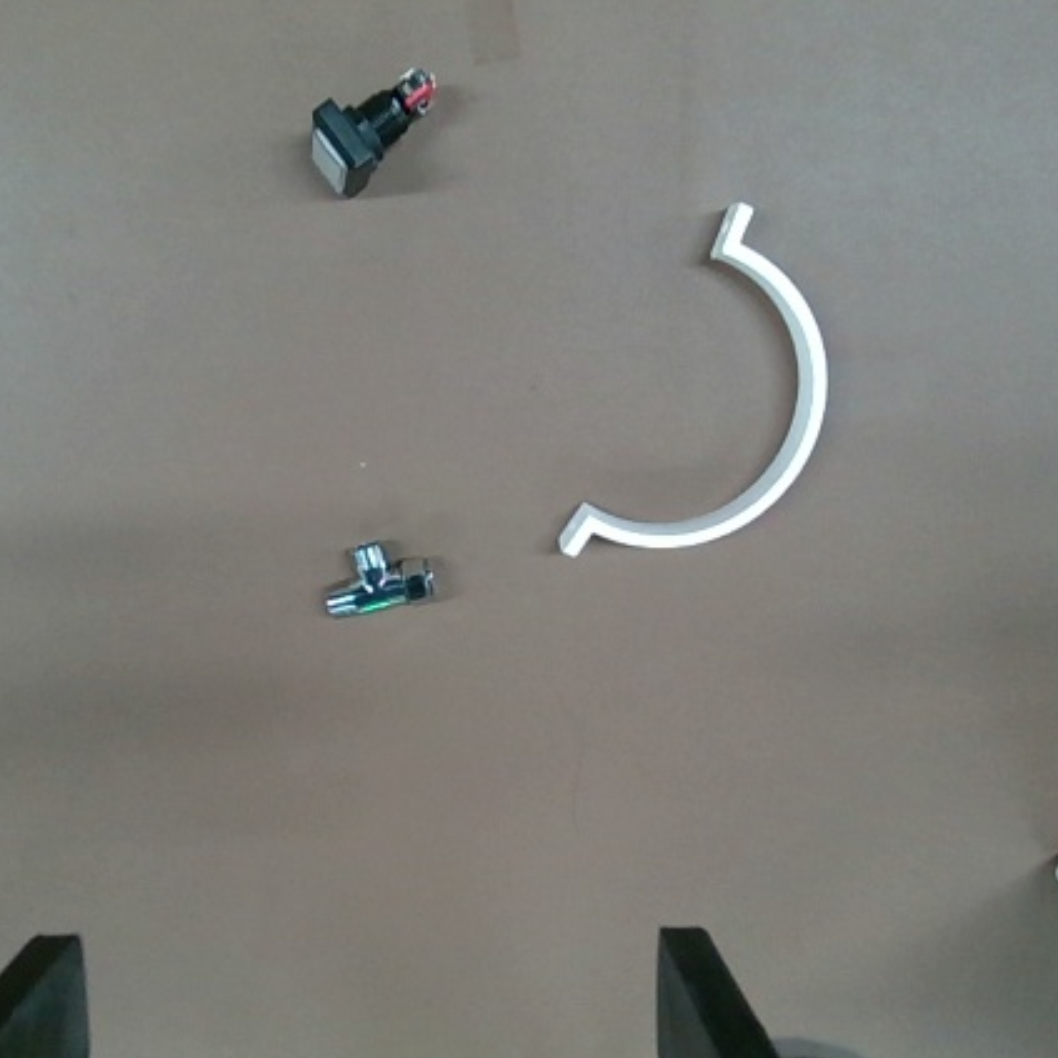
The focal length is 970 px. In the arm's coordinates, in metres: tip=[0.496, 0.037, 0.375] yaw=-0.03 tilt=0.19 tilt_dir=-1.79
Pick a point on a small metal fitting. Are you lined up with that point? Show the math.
Small metal fitting: at (376, 586)
Spot straight below the gripper: (443, 510)
Offset right in the picture ≈ -0.037 m
Offset up in the picture ≈ -0.039 m
Picture right, in the arm's axes = (cos(yaw), sin(yaw)) = (cos(-0.03), sin(-0.03)) = (1.000, -0.030)
Picture up, in the arm's axes = (-sin(yaw), cos(yaw)) = (0.030, 1.000)
Move = offset right × picture right + offset up × picture up = -0.037 × (1.000, -0.030) + (-0.039) × (0.030, 1.000) = (-0.038, -0.038) m
Goal = tip + move = (0.496, 0.037) + (-0.038, -0.038) = (0.458, -0.001) m
Length of the move = √((-0.038)² + (-0.038)²) = 0.054 m
Lined up (within 0.02 m)? 0.054 ≥ 0.02, so no
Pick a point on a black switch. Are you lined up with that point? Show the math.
Black switch: at (361, 128)
Spot straight below the gripper: (443, 510)
Offset right in the picture ≈ -0.035 m
Offset up in the picture ≈ 0.187 m
Picture right, in the arm's axes = (cos(yaw), sin(yaw)) = (cos(-0.03), sin(-0.03)) = (1.000, -0.030)
Picture up, in the arm's axes = (-sin(yaw), cos(yaw)) = (0.030, 1.000)
Move = offset right × picture right + offset up × picture up = -0.035 × (1.000, -0.030) + 0.187 × (0.030, 1.000) = (-0.029, 0.188) m
Goal = tip + move = (0.496, 0.037) + (-0.029, 0.188) = (0.467, 0.225) m
Length of the move = √((-0.029)² + 0.188²) = 0.190 m
Lined up (within 0.02 m)? 0.190 ≥ 0.02, so no
